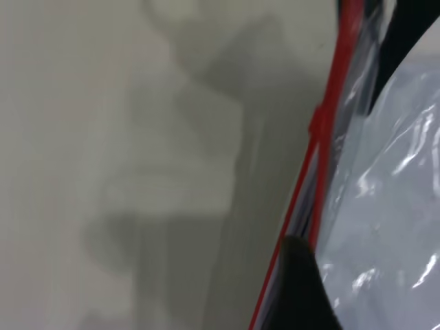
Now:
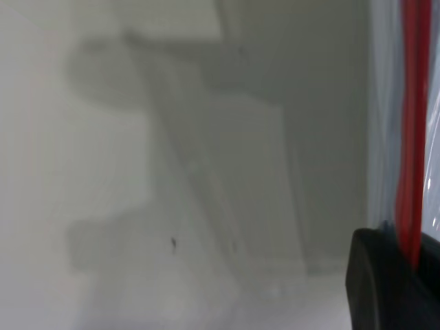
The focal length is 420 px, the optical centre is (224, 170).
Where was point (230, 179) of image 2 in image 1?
out of view
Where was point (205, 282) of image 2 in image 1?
out of view
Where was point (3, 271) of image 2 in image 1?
out of view
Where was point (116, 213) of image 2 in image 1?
out of view
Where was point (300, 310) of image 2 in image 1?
out of view
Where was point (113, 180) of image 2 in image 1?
out of view
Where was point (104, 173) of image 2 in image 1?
out of view
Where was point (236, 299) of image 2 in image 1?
out of view
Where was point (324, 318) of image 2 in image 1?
out of view
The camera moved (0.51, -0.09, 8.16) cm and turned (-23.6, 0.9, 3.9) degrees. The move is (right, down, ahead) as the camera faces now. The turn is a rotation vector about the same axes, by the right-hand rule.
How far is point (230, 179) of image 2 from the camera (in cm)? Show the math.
In image 1: out of view, so can't triangulate
Depth by eye ~ 19.9 cm
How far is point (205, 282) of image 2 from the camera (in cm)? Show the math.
In image 1: out of view, so can't triangulate
Depth by eye ~ 20.8 cm
